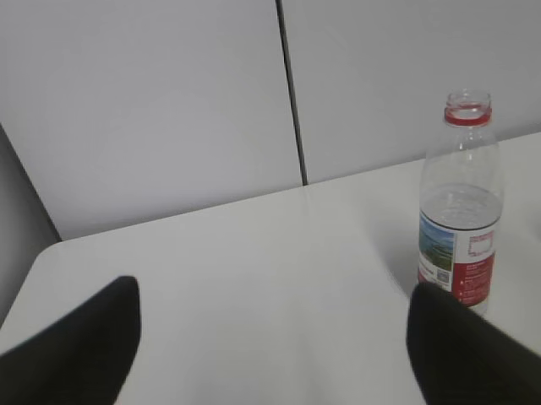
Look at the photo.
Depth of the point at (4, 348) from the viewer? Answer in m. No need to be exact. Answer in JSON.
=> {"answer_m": 0.45}
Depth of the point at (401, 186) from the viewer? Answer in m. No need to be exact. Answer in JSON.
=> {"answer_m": 0.61}
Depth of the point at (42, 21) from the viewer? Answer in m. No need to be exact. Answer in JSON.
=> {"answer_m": 0.49}
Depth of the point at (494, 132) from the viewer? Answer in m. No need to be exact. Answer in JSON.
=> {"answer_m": 0.68}
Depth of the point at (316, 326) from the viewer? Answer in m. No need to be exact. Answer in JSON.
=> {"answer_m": 0.41}
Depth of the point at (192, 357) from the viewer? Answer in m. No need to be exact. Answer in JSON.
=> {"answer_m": 0.40}
